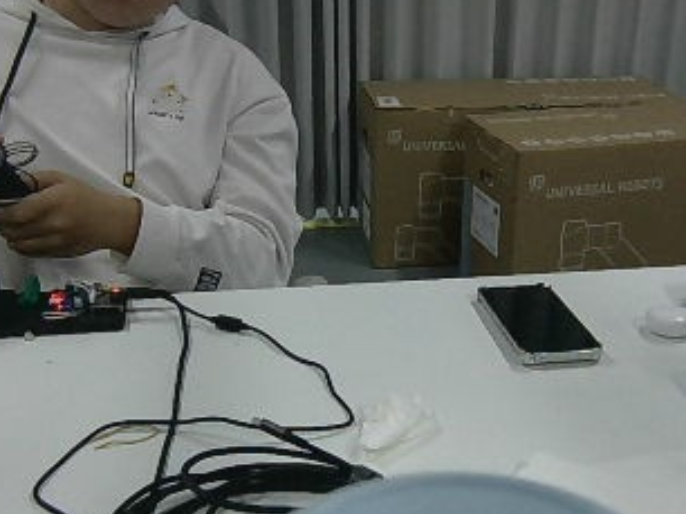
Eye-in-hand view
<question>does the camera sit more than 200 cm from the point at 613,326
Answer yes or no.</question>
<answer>no</answer>
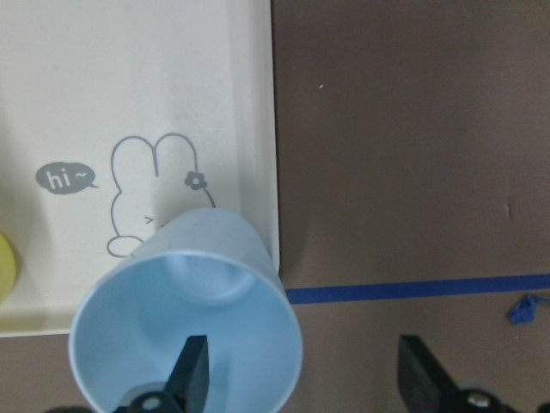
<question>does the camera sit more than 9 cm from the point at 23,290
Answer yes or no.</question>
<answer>yes</answer>
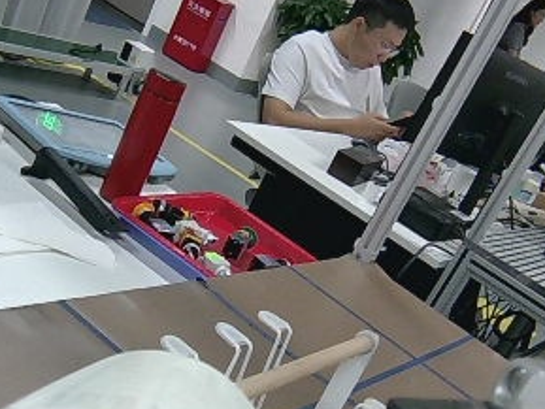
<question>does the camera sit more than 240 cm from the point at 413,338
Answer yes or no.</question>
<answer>no</answer>
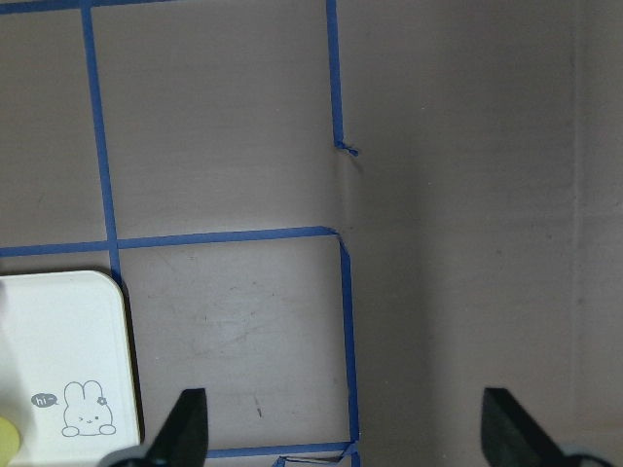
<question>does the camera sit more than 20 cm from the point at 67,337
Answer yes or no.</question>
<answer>yes</answer>
